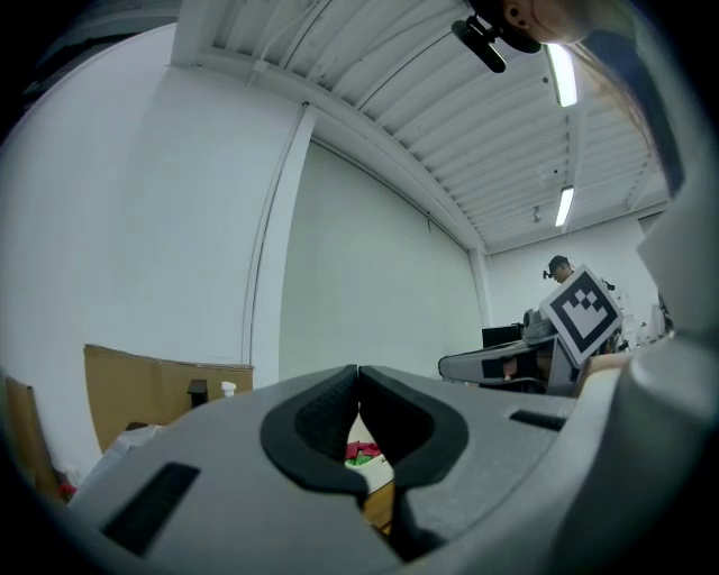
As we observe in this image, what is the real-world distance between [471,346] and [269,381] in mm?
2994

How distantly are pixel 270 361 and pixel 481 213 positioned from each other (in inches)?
148.89

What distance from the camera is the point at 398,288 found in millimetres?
1429

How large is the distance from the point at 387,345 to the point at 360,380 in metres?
1.19

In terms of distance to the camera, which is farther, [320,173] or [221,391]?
[320,173]

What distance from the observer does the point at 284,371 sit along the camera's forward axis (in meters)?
0.72

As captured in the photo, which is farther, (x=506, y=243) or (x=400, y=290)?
(x=506, y=243)

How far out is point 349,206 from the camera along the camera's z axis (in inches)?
49.81

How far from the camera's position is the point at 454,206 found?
2.46 meters

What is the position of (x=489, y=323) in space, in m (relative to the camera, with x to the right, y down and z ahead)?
(2.599, 0.797, 2.850)

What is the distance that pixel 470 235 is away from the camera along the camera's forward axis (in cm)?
297.1

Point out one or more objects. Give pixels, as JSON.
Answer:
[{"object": "red-and-green towel", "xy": [361, 454]}]

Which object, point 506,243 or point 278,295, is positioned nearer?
point 278,295

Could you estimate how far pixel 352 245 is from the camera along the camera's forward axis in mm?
1188

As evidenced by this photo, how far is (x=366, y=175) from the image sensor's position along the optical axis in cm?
153.1

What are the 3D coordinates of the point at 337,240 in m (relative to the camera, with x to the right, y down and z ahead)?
(-0.145, -0.292, 1.108)

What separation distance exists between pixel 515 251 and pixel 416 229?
11.945ft

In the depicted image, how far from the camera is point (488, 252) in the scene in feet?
12.22
